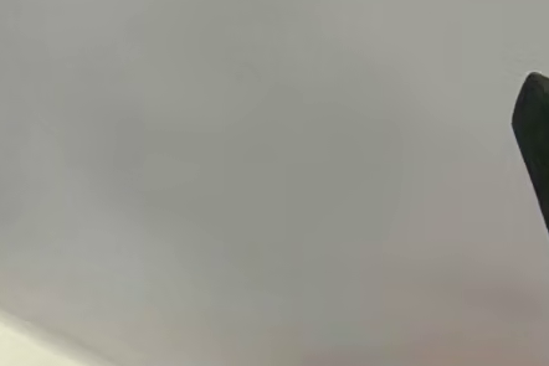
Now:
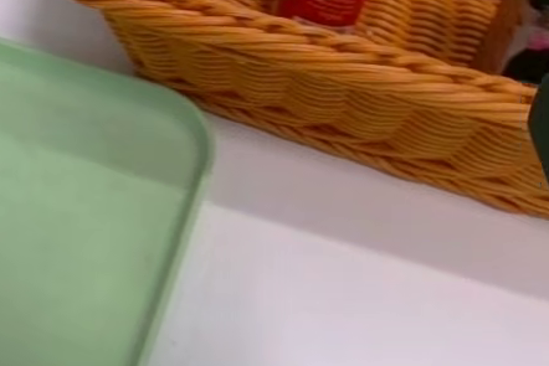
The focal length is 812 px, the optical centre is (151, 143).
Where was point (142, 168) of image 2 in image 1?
out of view
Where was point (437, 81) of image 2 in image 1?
out of view
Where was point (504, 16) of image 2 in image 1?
out of view
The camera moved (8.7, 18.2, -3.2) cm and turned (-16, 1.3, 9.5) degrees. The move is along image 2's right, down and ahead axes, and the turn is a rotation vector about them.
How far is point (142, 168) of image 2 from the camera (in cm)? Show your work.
Match in image 1: out of view, so can't triangulate
Depth by eye ≈ 33.9 cm
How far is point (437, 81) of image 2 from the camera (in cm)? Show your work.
Match in image 1: out of view, so can't triangulate
Depth by eye ≈ 26.5 cm
